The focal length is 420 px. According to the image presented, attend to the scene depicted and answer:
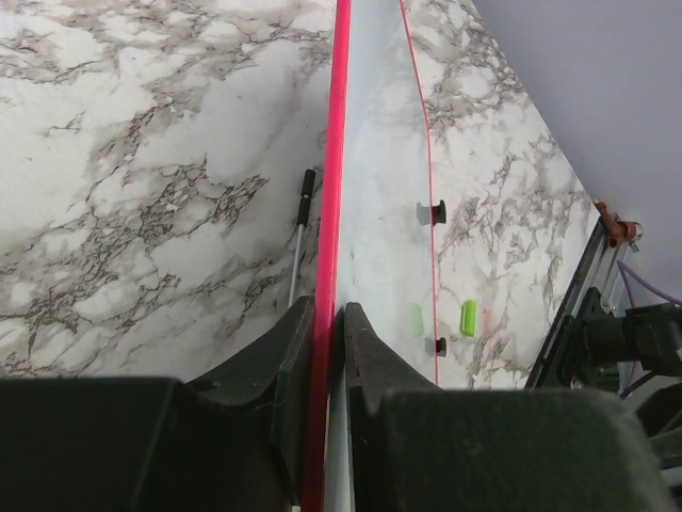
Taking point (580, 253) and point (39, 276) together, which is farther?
point (580, 253)

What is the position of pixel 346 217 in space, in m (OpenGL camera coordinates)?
(0.001, 0.016, -0.157)

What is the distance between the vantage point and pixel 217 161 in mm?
354

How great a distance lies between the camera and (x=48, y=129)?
0.941 ft

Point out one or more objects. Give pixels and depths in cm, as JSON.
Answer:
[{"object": "board", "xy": [373, 213], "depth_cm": 19.8}]

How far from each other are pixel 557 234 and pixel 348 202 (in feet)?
1.969

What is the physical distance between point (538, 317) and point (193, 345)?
0.460 meters

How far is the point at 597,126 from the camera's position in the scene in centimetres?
71.6

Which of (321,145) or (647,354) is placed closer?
(321,145)

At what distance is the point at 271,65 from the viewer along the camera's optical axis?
1.358 feet

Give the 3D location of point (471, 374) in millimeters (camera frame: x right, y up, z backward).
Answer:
(143, -127, -465)

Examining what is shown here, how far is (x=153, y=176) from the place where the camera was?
1.051 feet

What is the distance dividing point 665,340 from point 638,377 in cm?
21.6

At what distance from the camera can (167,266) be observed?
30.9cm

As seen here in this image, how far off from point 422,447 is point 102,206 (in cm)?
32.2

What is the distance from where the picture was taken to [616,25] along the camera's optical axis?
622 millimetres

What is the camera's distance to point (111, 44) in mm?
327
